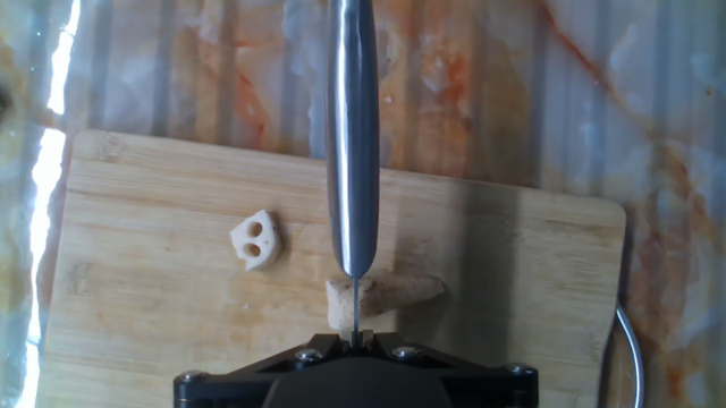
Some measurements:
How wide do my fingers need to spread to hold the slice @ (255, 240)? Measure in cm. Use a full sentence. The slice @ (255, 240) measures 2.7 cm across.
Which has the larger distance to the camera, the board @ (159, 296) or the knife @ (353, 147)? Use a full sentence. Measured from the camera, the farther of the board @ (159, 296) and the knife @ (353, 147) is the board.
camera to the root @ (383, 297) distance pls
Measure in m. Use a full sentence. The estimated depth of the root @ (383, 297) from the camera is 0.299 m.
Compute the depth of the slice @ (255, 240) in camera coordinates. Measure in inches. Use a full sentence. The slice @ (255, 240) has a depth from the camera of 11.7 in.
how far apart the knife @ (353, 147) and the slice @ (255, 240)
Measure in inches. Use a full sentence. The distance from the knife @ (353, 147) to the slice @ (255, 240) is 6.1 in.
